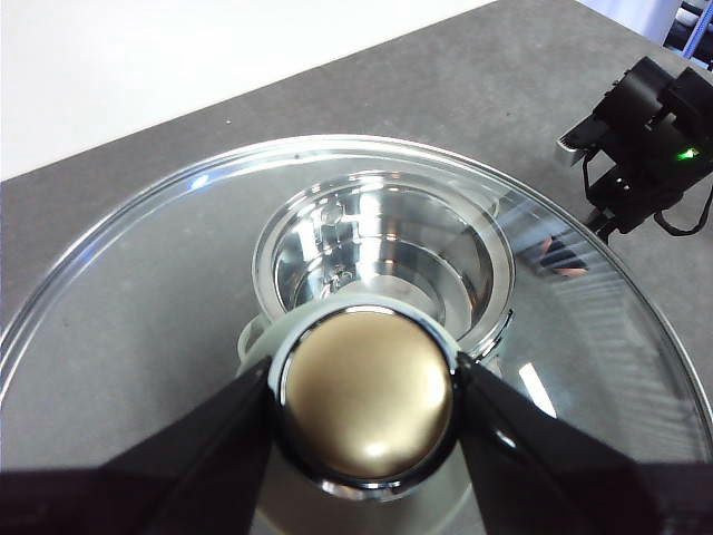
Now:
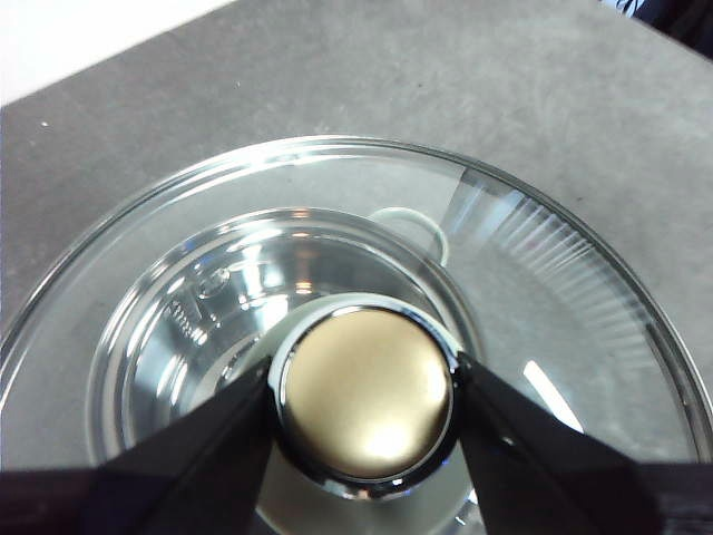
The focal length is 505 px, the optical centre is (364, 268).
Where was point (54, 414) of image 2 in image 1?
[215, 299]
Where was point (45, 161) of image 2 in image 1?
[226, 145]
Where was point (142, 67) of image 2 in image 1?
[298, 90]
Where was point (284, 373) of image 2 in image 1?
moved
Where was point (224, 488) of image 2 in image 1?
on the gripper
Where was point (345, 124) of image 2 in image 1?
[443, 137]
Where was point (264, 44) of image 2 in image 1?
[388, 78]
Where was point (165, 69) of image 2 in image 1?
[314, 92]
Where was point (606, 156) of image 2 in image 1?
hidden
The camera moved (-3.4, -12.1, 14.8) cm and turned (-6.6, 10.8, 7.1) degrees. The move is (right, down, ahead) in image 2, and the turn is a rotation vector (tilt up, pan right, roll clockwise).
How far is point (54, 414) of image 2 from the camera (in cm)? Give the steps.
Same point in image 1: (215, 299)
Lens distortion: small
Without the rotation = (215, 299) rotated by (6.6, -10.8, -7.1) degrees = (107, 267)
Disparity in y = 267 - 414 = -147 px
Pixels from centre = 267 - 268 = -1 px
Depth = (focal length * move down - pixels from centre * move ahead) / disparity = (505 * (-12.1) - (-1) * 14.8) / (-147) = (-6110.5 - (-14.8)) / (-147) = -6095.7 / (-147) = 41.5 cm
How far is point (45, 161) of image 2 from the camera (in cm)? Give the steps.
Same point in image 1: (226, 145)
Lens distortion: small
Without the rotation = (226, 145) rotated by (6.6, -10.8, -7.1) degrees = (89, 96)
Disparity in y = 96 - 161 = -65 px
Pixels from centre = 96 - 268 = -172 px
Depth = (focal length * move down - pixels from centre * move ahead) / disparity = (505 * (-12.1) - (-172) * 14.8) / (-65) = (-6110.5 - (-2545.6)) / (-65) = -3564.9 / (-65) = 54.8 cm
